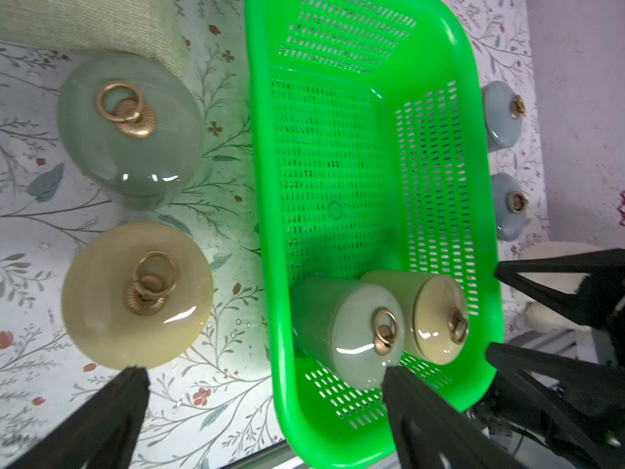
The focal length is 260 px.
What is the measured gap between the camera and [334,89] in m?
0.32

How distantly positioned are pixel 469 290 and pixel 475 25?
437 millimetres

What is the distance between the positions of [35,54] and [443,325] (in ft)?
1.29

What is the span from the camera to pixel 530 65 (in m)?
0.58

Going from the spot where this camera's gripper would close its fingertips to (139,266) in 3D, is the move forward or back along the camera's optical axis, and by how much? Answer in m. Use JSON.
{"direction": "forward", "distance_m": 0.029}

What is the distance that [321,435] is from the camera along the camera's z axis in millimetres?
188

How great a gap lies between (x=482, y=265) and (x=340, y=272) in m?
0.15

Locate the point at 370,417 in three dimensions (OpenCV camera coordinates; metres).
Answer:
(0.046, 0.143, 0.230)

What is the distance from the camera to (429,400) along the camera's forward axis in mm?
80

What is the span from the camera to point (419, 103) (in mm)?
342

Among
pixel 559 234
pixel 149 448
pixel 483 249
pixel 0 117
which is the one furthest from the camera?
pixel 559 234

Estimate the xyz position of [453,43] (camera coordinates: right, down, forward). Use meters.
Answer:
(0.142, -0.184, 0.293)

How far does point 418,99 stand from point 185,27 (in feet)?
0.89

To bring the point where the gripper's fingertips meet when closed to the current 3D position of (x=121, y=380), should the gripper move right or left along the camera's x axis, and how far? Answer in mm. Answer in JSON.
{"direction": "left", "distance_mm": 45}

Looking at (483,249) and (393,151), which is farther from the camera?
(393,151)

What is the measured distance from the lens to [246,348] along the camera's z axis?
0.25 meters

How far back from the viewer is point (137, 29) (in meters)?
0.15

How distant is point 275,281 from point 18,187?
200 mm

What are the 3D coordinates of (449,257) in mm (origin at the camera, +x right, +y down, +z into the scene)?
(155, 25, 331)

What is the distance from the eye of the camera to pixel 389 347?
0.695ft

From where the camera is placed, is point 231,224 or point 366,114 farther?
point 366,114

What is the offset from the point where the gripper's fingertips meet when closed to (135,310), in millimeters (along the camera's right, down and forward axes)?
(-77, -13, 30)

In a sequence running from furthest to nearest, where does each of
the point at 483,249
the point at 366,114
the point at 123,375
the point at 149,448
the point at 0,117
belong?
the point at 366,114
the point at 483,249
the point at 149,448
the point at 0,117
the point at 123,375

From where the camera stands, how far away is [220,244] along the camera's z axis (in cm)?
24.3

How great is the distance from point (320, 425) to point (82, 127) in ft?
0.78

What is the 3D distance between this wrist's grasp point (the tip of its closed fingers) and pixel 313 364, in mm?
198

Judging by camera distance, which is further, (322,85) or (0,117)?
(322,85)
